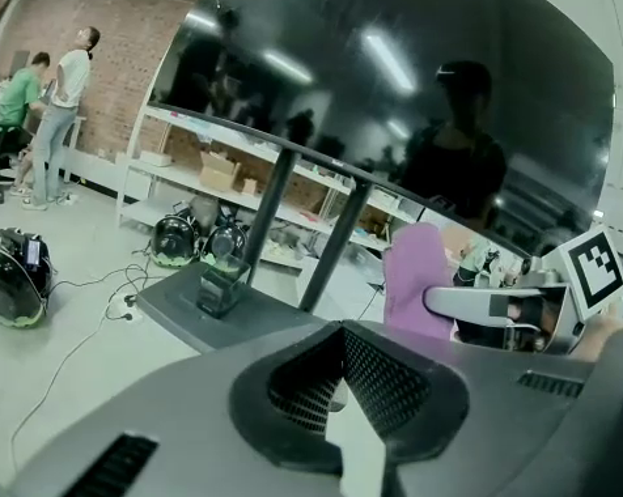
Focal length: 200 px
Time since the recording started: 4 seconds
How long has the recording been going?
4 seconds.
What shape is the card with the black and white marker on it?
It is square.
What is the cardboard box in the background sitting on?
A white shelf.
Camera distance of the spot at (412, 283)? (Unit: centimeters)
Roughly 17.4 cm.
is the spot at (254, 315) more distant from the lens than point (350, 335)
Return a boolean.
True
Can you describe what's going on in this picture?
This is a wide, tilted view of an indoor workspace with a large dark screen on two black posts, and white shelves behind it. Two people are near a brick wall on the left, and round black devices and cables are on the pale floor. A purple object and a black and white marker are on the right.
